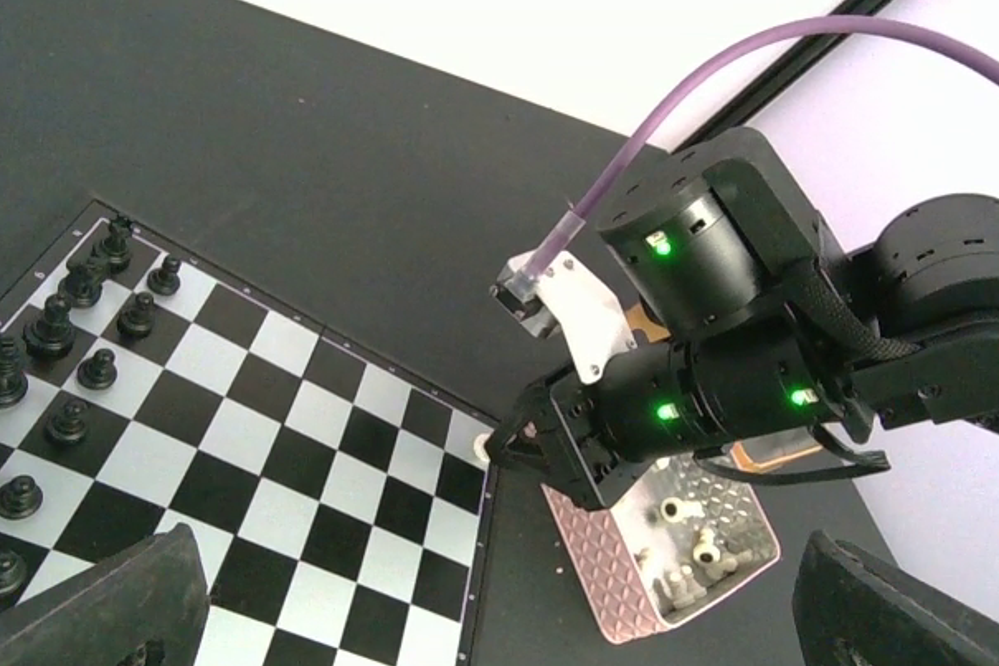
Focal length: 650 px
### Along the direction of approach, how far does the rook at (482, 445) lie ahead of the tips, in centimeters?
27 cm

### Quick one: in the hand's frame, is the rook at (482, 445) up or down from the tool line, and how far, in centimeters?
16 cm down

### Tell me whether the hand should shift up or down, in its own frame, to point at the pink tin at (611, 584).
down

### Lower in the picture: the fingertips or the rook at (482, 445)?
the fingertips

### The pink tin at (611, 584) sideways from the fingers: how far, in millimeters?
68 mm right

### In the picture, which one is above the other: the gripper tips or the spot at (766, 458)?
the spot at (766, 458)

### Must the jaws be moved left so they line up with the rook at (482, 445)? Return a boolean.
true

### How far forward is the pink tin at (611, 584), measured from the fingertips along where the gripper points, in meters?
0.24 m

